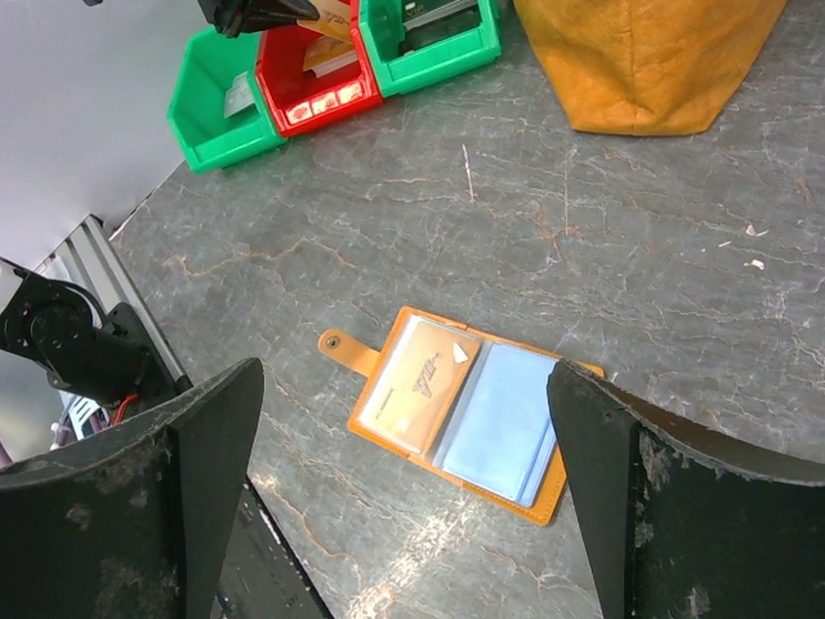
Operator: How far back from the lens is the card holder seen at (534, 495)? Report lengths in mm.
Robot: The card holder seen at (534, 495) is at a depth of 303 mm.
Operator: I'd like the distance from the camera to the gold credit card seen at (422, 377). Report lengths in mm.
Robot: In this image, the depth of the gold credit card seen at (422, 377) is roughly 365 mm.
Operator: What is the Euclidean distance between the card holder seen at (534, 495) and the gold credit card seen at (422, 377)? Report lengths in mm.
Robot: Between the card holder seen at (534, 495) and the gold credit card seen at (422, 377), the distance is 111 mm.
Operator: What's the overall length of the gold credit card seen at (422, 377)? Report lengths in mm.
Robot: The object referred to as the gold credit card seen at (422, 377) is roughly 92 mm long.
